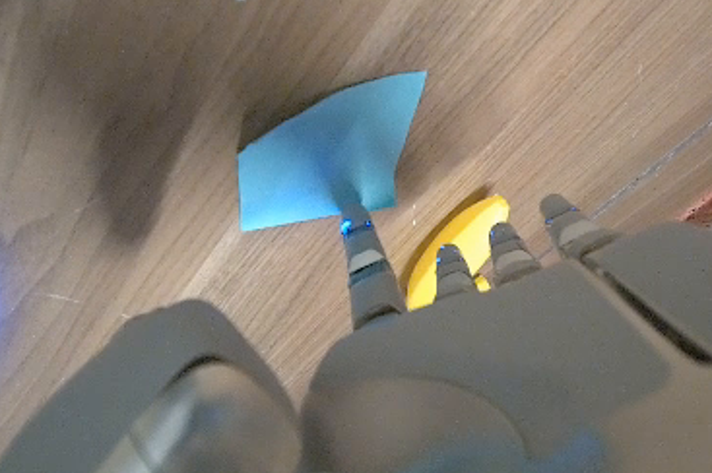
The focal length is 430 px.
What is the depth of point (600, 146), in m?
0.31
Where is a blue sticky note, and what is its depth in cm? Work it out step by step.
Position in the image: (330, 152)
Endpoints: (238, 175), (406, 138)
Span in the image = sqrt((406 - 238)^2 + (175 - 138)^2) = 172 px
True span: about 7.6 cm
Depth = focal length * true span / span in the image = 430 * 7.6 / 172 = 19.0 cm
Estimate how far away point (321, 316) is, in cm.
32.6
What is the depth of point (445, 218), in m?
0.29
